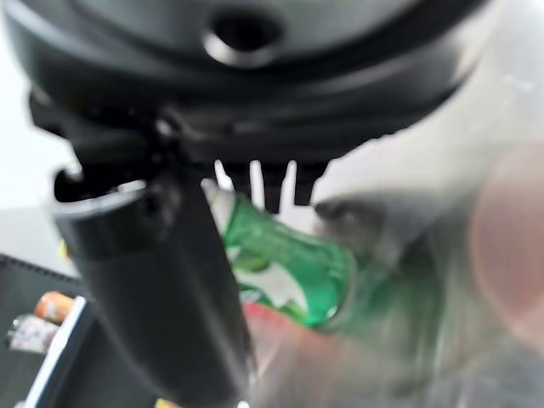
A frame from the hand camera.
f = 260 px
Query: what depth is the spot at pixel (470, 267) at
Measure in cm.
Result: 10.1cm
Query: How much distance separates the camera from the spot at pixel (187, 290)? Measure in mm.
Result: 58mm
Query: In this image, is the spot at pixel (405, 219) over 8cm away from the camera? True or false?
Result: true
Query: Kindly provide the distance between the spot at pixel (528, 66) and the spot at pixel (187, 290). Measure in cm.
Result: 15.3cm
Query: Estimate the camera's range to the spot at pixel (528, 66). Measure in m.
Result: 0.103m
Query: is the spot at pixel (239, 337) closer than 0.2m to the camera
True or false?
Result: true
